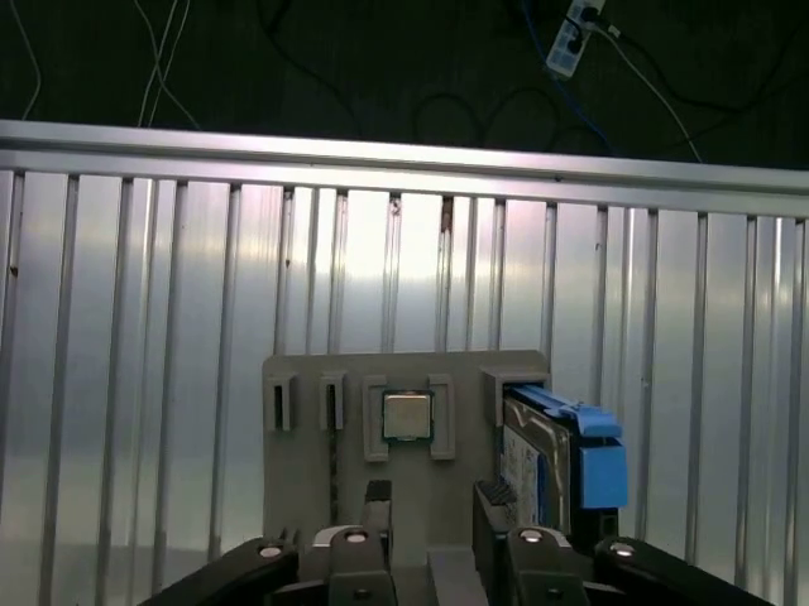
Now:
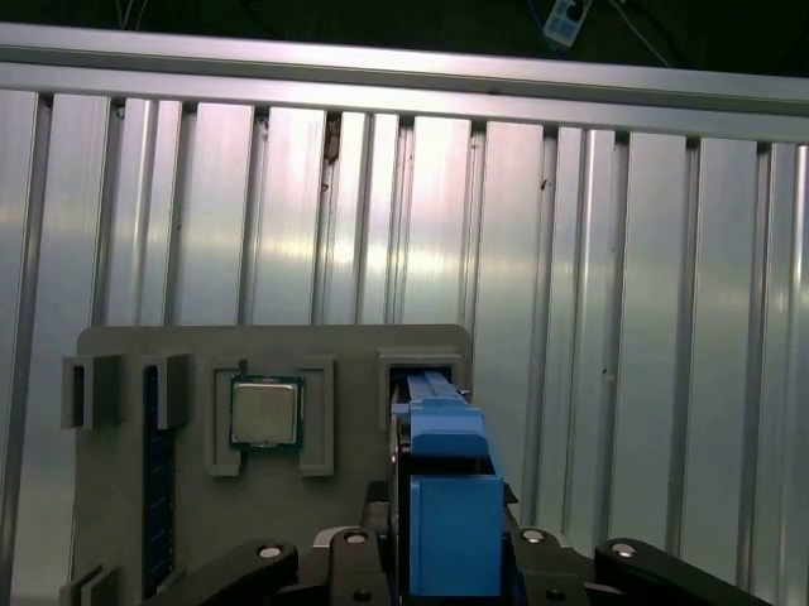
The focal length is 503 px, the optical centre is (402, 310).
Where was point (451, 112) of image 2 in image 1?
[532, 196]
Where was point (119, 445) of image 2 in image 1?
[300, 440]
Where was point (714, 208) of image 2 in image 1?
[718, 263]
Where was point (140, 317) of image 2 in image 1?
[309, 347]
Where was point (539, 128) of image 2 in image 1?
[594, 207]
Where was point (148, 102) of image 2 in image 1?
[311, 190]
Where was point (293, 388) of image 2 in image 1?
[427, 398]
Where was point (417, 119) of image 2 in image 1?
[508, 201]
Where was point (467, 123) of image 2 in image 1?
[543, 203]
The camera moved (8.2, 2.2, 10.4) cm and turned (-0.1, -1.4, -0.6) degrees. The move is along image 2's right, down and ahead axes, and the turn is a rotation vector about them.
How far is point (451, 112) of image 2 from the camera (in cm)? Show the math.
Same point in image 1: (532, 196)
Lens distortion: small
Without the rotation = (532, 196) rotated by (0.1, 1.4, 0.6) degrees = (546, 196)
Parallax in x = 546 - 451 = 95 px
Pixels from centre = 546 - 402 = 144 px
Depth = (focal length × move right - pixels from centre × move ahead) / parallax = (503 × 8.2 - 144 × 10.4) / 95 = (4124.6 - 1497.6) / 95 = 2627 / 95 = 27.7 cm
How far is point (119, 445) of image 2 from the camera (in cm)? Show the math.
Same point in image 1: (300, 440)
Lens distortion: small
Without the rotation = (300, 440) rotated by (0.1, 1.4, 0.6) degrees = (311, 437)
Parallax in x = 311 - 119 = 192 px
Pixels from centre = 311 - 402 = -91 px
Depth = (focal length × move right - pixels from centre × move ahead) / parallax = (503 × 8.2 - (-91) × 10.4) / 192 = (4124.6 - (-946.4)) / 192 = 5071 / 192 = 26.4 cm
